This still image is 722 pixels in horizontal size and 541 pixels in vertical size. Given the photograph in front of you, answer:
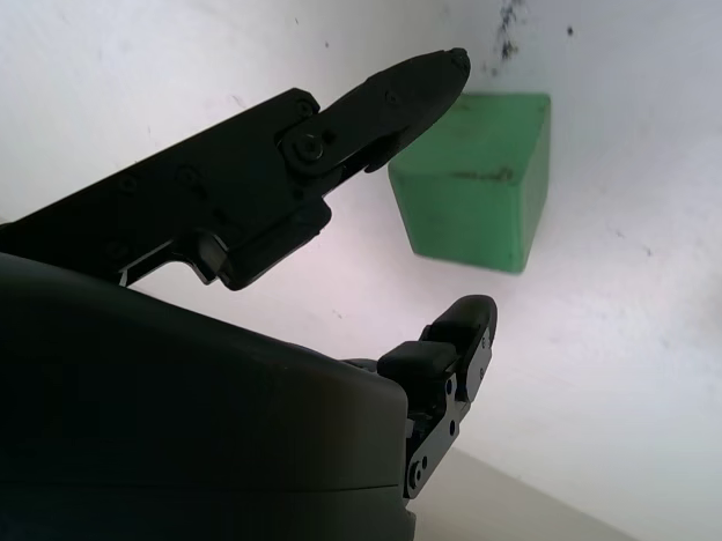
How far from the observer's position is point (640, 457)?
0.40m

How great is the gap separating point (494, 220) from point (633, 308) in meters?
0.14

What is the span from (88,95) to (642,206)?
1.092 ft

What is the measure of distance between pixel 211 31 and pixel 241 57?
17mm

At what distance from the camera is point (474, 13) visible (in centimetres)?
15.3

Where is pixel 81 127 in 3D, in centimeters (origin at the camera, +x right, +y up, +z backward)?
(-21.1, 10.8, -34.5)

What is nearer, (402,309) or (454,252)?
(454,252)

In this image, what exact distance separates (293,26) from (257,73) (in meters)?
0.04

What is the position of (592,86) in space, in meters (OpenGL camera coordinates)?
(0.080, 0.064, -0.155)

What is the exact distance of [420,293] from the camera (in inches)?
12.97

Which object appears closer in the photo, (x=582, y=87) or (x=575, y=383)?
(x=582, y=87)

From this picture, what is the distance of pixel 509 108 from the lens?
0.541ft

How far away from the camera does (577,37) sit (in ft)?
0.47

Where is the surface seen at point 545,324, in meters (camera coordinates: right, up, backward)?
(0.120, -0.035, -0.292)

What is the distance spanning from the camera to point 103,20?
0.24 meters

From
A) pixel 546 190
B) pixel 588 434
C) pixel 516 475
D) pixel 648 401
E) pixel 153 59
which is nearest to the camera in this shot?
pixel 546 190

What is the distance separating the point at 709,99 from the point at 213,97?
0.22 metres

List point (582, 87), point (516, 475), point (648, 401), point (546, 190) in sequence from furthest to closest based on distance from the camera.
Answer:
point (516, 475) → point (648, 401) → point (546, 190) → point (582, 87)

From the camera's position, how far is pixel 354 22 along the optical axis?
17.5cm

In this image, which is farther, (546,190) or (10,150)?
(10,150)

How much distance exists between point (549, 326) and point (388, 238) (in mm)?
119

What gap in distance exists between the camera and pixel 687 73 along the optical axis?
14.0cm

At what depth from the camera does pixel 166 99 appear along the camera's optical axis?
269mm
